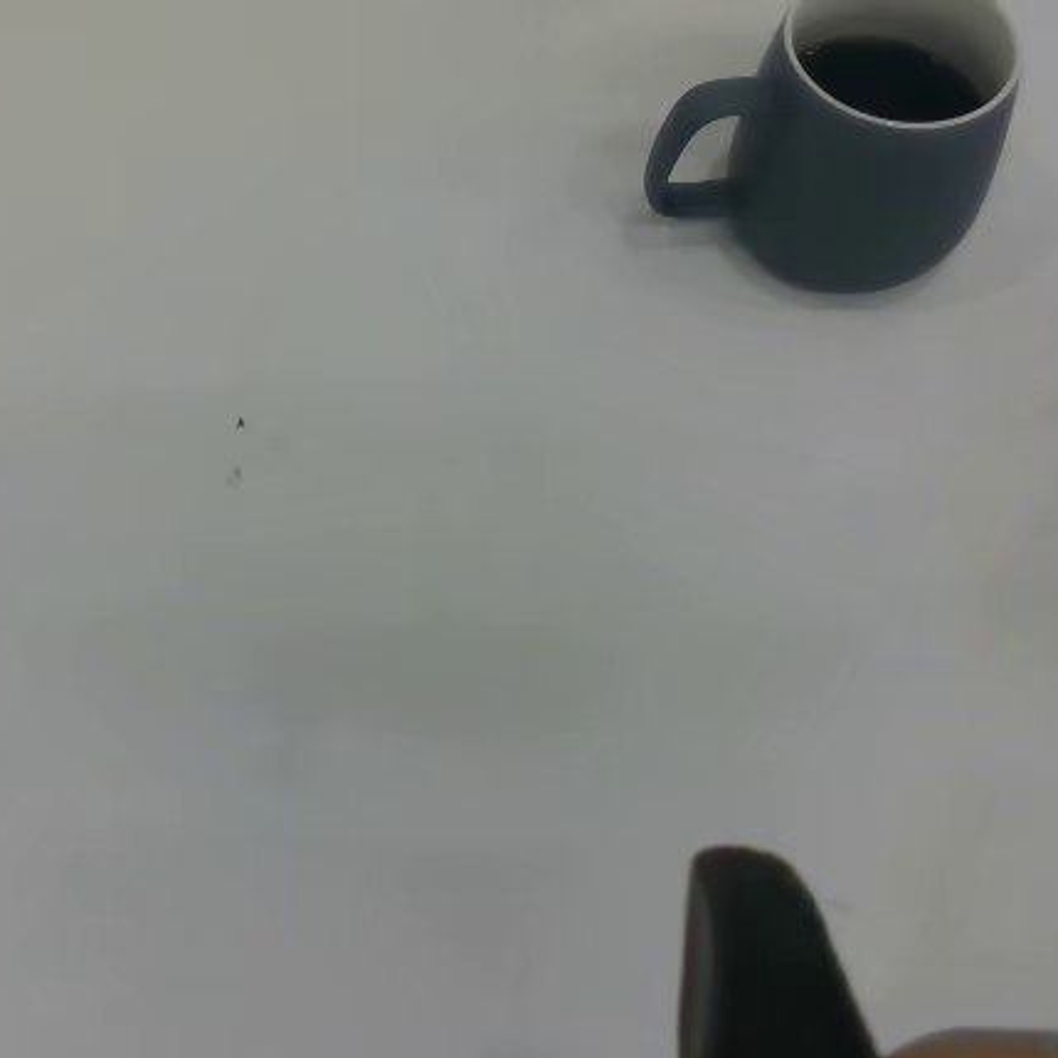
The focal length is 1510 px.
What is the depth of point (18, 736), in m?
0.490
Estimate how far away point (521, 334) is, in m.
0.558
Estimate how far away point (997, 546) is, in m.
0.518
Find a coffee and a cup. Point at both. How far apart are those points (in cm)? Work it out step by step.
Coffee: pixel (876, 75), depth ≈ 54.3 cm
Cup: pixel (864, 161), depth ≈ 50.3 cm
Difference in the image plane ≈ 4.6 cm
Depth difference = 54.3 - 50.3 = 4.0 cm
Straight-line distance = √(difference in the image plane² + depth difference²) = √(4.6² + 4.0²) = 6.1 cm
